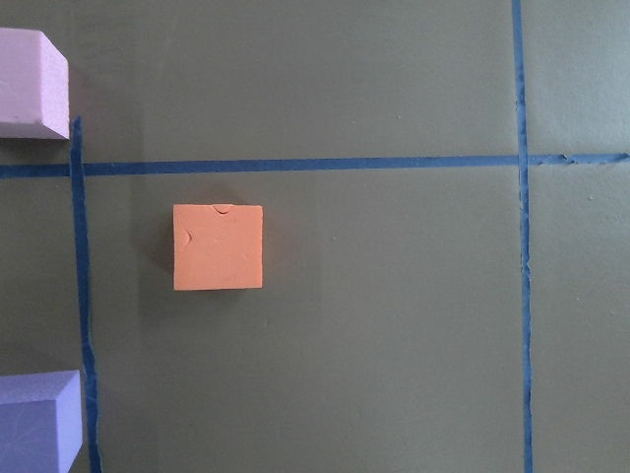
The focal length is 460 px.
Tapping the orange block at pixel <218, 236> on its left side as the camera sees it: will that move the orange block at pixel <218, 236> away from the pink block at pixel <33, 69>?
a. yes b. no
a.
Moving sideways at a steady speed, the pink block at pixel <33, 69> would exit the picture quickest by heading which way, right or left?
a. left b. right
a.
